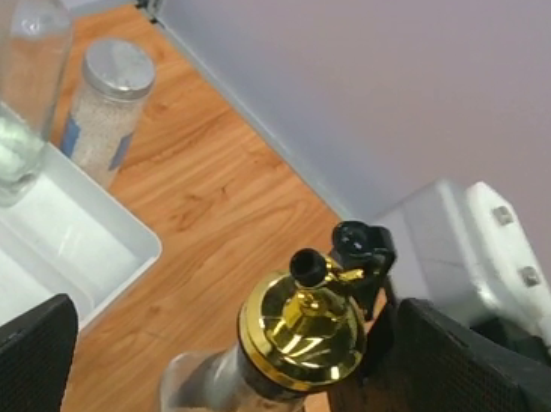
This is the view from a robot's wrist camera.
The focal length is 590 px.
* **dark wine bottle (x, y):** Dark wine bottle not visible
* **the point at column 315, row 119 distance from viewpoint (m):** 0.751
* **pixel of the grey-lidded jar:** column 106, row 106
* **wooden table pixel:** column 229, row 203
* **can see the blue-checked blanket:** No
